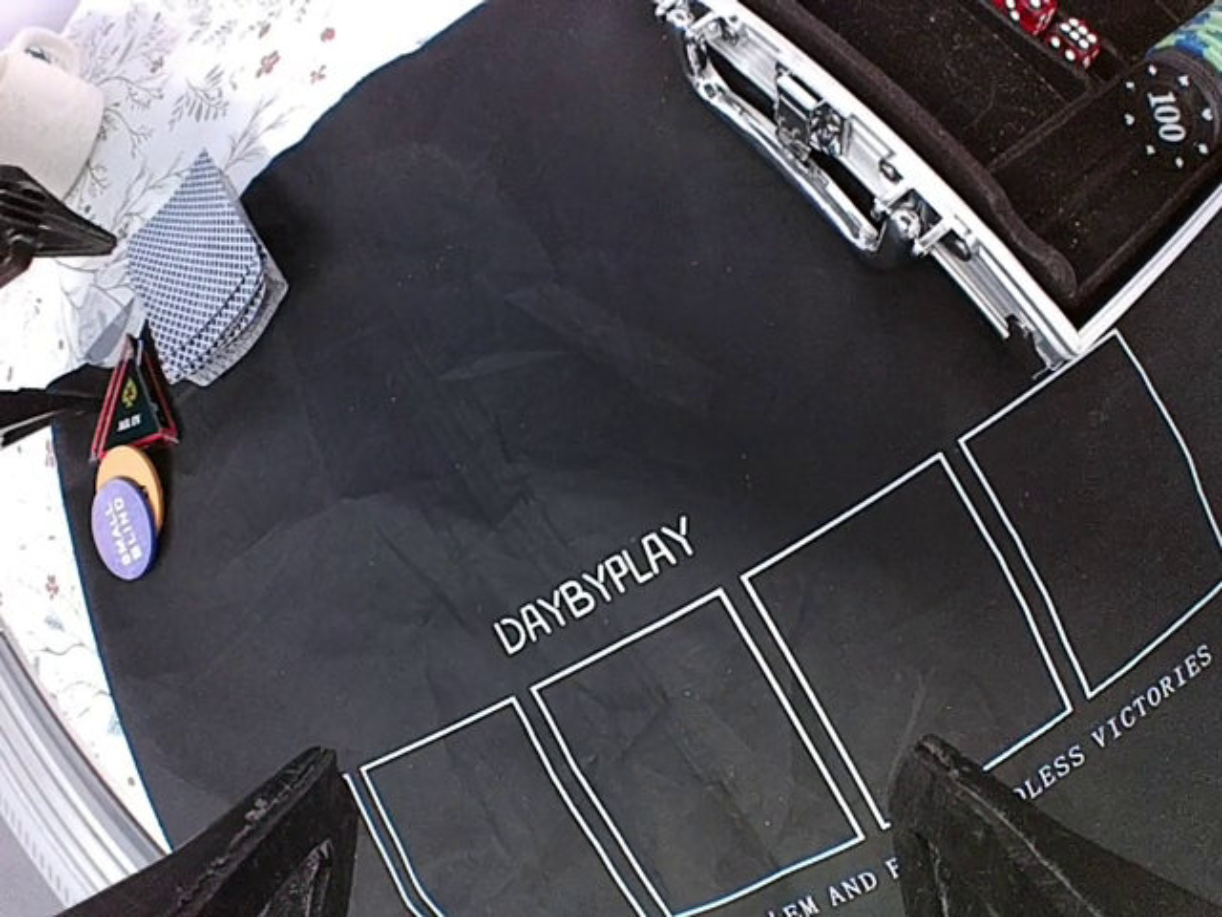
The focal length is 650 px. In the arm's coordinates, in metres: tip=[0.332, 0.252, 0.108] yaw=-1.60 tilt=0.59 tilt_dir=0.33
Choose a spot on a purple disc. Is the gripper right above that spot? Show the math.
Purple disc: at (125, 526)
Where the gripper would land: (698, 663)
Error right in the picture ~ -0.250 m
Error up in the picture ~ 0.042 m
Picture right, in the arm's axes = (cos(yaw), sin(yaw)) = (cos(-1.60), sin(-1.60)) = (-0.029, -1.000)
Picture up, in the arm's axes = (-sin(yaw), cos(yaw)) = (1.000, -0.029)
Move = error right * picture right + error up * picture up = -0.250 * (-0.029, -1.000) + 0.042 * (1.000, -0.029) = (0.049, 0.249) m
Target = tip + move = (0.332, 0.252) + (0.049, 0.249) = (0.381, 0.501) m
Distance to move = sqrt(0.049**2 + 0.249**2) = 0.254 m
Lined up (within 0.02 m)? 0.254 >= 0.02, so no
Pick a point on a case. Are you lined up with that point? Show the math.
Case: at (930, 125)
Where the gripper would land: (698, 663)
Error right in the picture ~ 0.073 m
Error up in the picture ~ 0.139 m
Picture right, in the arm's axes = (cos(yaw), sin(yaw)) = (cos(-1.60), sin(-1.60)) = (-0.029, -1.000)
Picture up, in the arm's axes = (-sin(yaw), cos(yaw)) = (1.000, -0.029)
Move = error right * picture right + error up * picture up = 0.073 * (-0.029, -1.000) + 0.139 * (1.000, -0.029) = (0.137, -0.077) m
Target = tip + move = (0.332, 0.252) + (0.137, -0.077) = (0.469, 0.175) m
Distance to move = sqrt(0.137**2 + (-0.077)**2) = 0.157 m
Lined up (within 0.02 m)? 0.157 >= 0.02, so no
